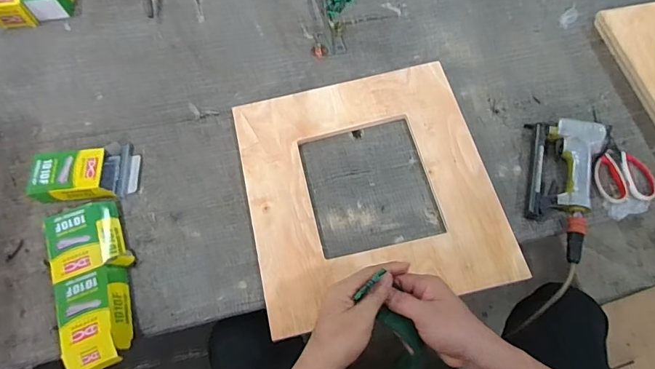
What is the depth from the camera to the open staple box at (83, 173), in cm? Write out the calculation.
Opposite edges: (28, 178), (141, 168)
Actual size parallel to the image plane: about 19.1 cm
Size in the image = sqrt((141 - 28)^2 + (178 - 168)^2) = 113 px
Focal length: about 400 px
Depth = focal length * actual size / size in the image = 400 * 19.1 / 113 = 67.6 cm
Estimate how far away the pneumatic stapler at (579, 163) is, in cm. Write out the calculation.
Opposite edges: (567, 117), (567, 212)
Actual size parallel to the image plane: about 16.1 cm
Size in the image = 212 - 117 = 95 px
Depth = focal length * actual size / size in the image = 400 * 16.1 / 95 = 67.8 cm
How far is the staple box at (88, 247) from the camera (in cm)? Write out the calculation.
Opposite edges: (46, 249), (123, 231)
Actual size parallel to the image plane: about 12.4 cm
Size in the image = sqrt((123 - 46)^2 + (249 - 231)^2) = 79 px
Depth = focal length * actual size / size in the image = 400 * 12.4 / 79 = 62.8 cm
